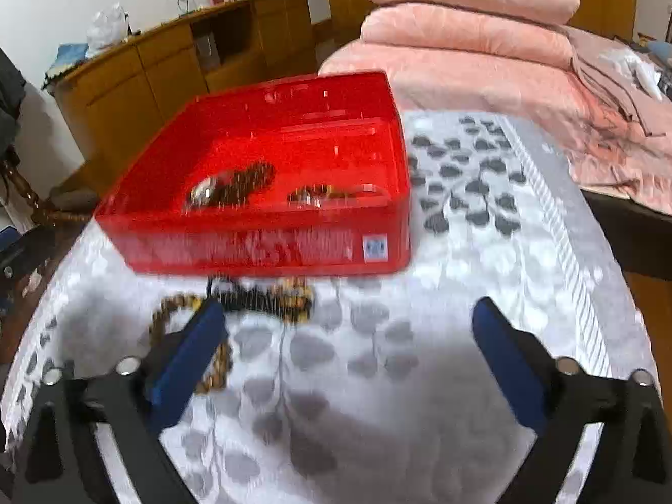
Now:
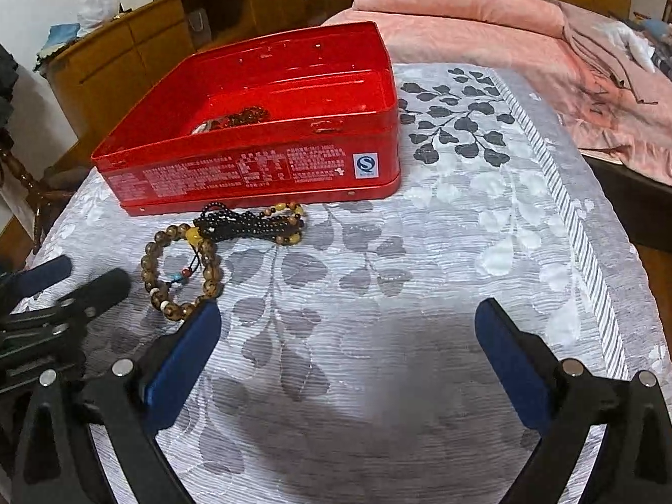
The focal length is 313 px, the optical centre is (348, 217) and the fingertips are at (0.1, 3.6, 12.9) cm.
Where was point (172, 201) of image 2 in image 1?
[178, 267]
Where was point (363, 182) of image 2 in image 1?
[372, 263]
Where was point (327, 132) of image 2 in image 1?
[334, 218]
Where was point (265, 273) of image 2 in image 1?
[274, 353]
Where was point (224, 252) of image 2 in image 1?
[232, 326]
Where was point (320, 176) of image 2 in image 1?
[328, 256]
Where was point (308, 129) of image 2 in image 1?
[316, 215]
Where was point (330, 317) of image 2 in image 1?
[338, 400]
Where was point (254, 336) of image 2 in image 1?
[264, 417]
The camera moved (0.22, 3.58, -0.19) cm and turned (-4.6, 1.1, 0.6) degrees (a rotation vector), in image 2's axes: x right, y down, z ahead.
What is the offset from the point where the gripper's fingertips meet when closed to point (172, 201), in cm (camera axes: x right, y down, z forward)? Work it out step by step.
Match in image 1: (178, 267)
Lens distortion: too large to triangulate
Depth ≈ 22.0 cm
Right of the camera ≈ -14.0 cm
Down from the camera ≈ -1.3 cm
Offset = (right, down, depth) - fingertips = (-14.0, -1.3, 22.0) - (0.1, 3.6, 12.9) = (-14.1, -4.9, 9.1) cm
Is that point where the fingertips would close? no
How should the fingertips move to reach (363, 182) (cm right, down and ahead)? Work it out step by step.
Match in image 1: (372, 263)
Lens distortion: small
Without the rotation = (372, 263) rotated by (4.6, -1.1, -0.6) degrees = (366, 237)
Disparity in y = 237 - 182 = 55 px
Pixels from centre = 237 - 217 = 20 px
Depth = (focal length · move down - pixels from centre · move ahead) / disparity = (313 · 3.58 - 20 · (-0.19)) / 55 = (1120.54 - (-3.8)) / 55 = 1124.34 / 55 = 20.4 cm
Right of the camera = (x - centre x) · depth / focal length = (363 - 348) · 20.4 / 313 = 1.0 cm
Down from the camera = (y - centre y) · depth / focal length = (182 - 217) · 20.4 / 313 = -2.3 cm
Offset = (right, down, depth) - fingertips = (1.0, -2.3, 20.4) - (0.1, 3.6, 12.9) = (0.9, -5.9, 7.5) cm
Is that point where the fingertips would close? no
